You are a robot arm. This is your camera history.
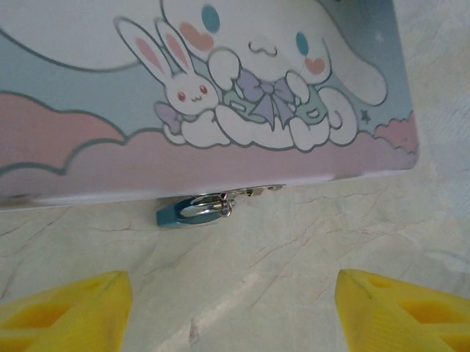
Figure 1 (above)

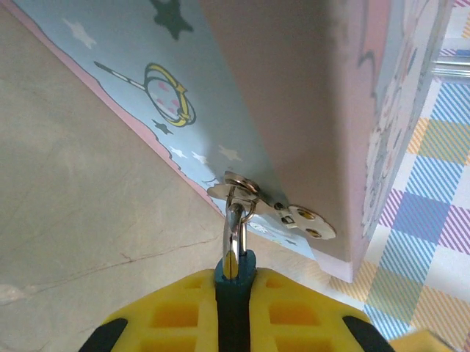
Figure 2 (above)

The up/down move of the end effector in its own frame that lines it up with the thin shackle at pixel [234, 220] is 1 inch up.
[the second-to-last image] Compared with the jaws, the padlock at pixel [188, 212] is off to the left.
